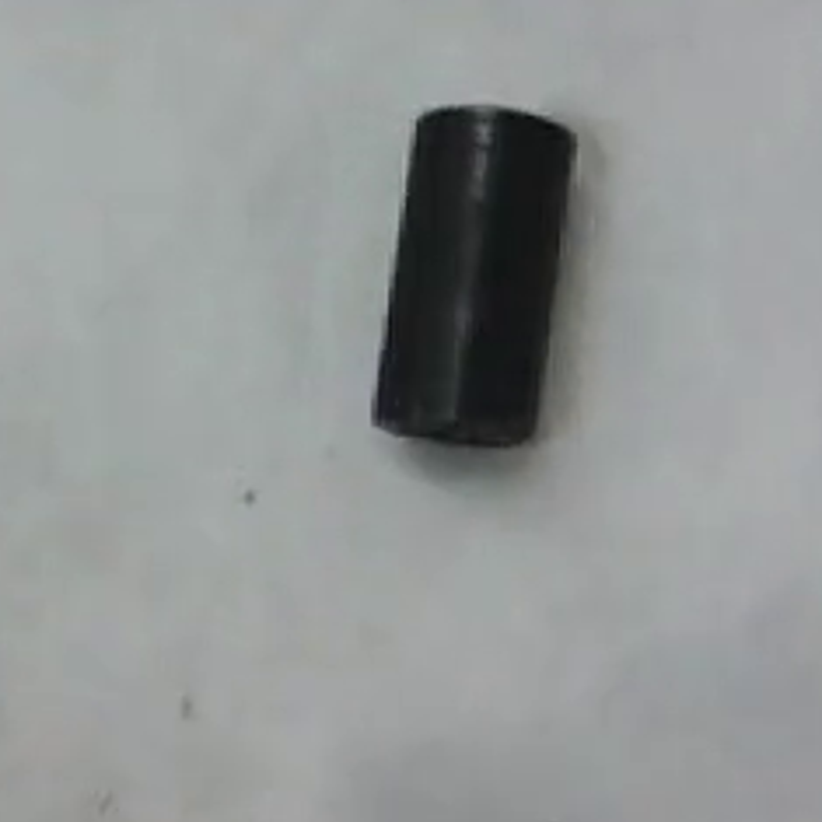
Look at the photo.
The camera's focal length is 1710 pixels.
How wide does the hand have to open to take the black sleeve? -> 0.02 m
Tell me how long the black sleeve is, end to end. -> 0.04 m
the depth at the black sleeve? -> 0.19 m
